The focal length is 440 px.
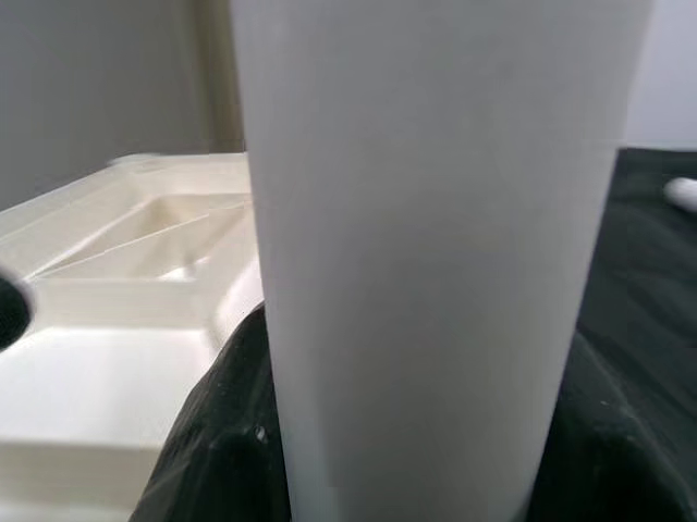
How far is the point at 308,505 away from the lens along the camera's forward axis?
2.43 inches

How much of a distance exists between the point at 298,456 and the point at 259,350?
1.6 centimetres

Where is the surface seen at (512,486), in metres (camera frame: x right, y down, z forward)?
(0.021, 0.030, 0.057)

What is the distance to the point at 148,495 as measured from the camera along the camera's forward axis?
0.184 feet

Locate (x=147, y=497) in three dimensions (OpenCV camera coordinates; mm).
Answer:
(-26, 31, 56)

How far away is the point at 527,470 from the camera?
0.057m

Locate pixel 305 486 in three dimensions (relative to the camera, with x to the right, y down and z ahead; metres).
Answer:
(-0.006, 0.032, 0.061)

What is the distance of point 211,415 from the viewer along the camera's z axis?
0.188 ft

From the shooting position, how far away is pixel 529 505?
6.0cm

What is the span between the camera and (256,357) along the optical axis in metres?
0.064

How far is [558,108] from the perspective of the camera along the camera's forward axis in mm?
47

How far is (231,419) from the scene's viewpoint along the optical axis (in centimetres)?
5.6

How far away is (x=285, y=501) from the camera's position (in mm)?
61
